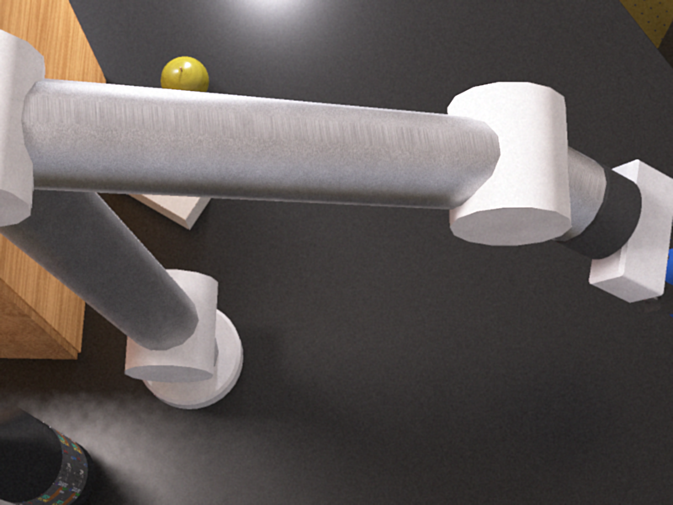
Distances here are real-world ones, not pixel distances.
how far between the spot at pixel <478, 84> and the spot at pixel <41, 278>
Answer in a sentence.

As the crow flies, the spot at pixel <478, 84> to the spot at pixel <41, 278> is 0.61 m.

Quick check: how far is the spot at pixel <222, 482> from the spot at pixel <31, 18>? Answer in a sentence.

The spot at pixel <222, 482> and the spot at pixel <31, 18> are 0.56 m apart.

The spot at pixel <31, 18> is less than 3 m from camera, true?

Yes

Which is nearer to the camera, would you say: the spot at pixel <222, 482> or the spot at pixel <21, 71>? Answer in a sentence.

Comparing how far the spot at pixel <222, 482> and the spot at pixel <21, 71> are from the camera, the nearer is the spot at pixel <21, 71>.

